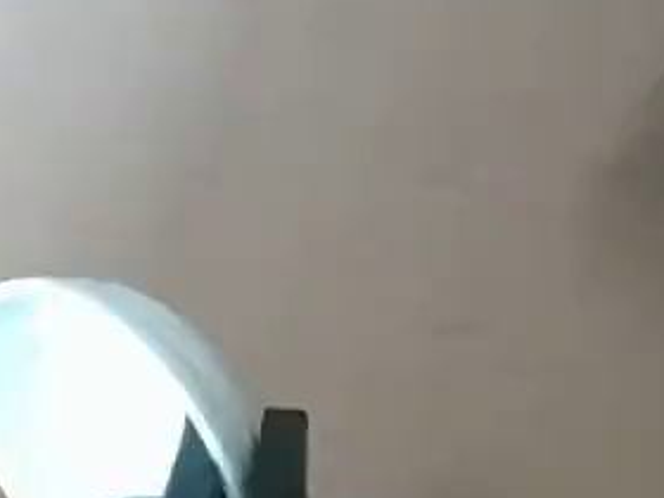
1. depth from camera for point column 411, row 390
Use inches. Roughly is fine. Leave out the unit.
13
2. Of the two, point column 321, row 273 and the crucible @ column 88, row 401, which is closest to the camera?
crucible @ column 88, row 401
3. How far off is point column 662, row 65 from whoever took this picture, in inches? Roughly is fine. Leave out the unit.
11
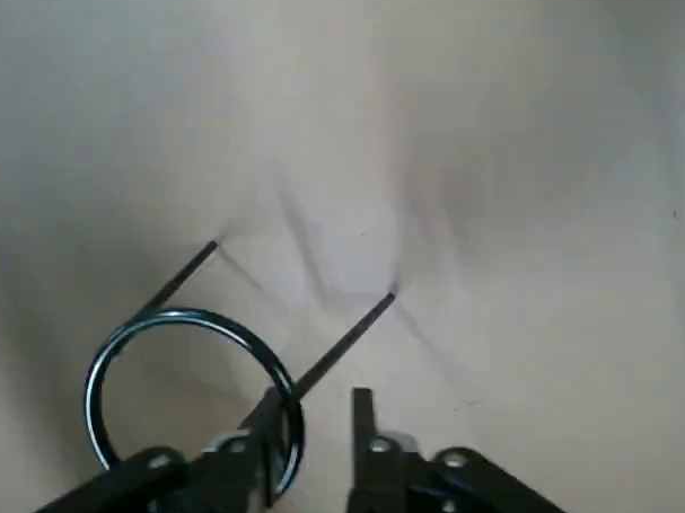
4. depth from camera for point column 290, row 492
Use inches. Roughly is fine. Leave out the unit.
12
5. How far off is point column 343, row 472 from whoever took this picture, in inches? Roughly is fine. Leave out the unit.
11
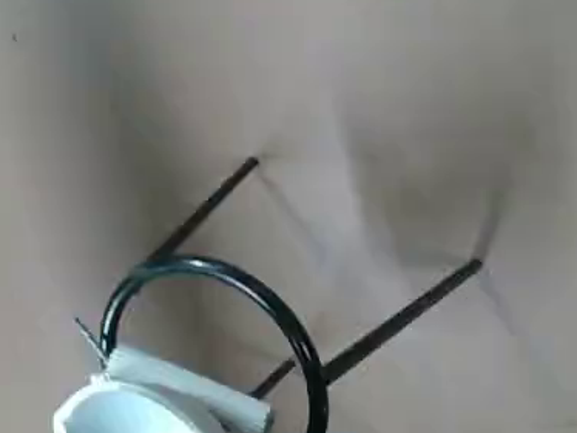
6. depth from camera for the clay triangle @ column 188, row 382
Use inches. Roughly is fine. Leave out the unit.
7
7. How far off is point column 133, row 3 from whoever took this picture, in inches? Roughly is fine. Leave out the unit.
12
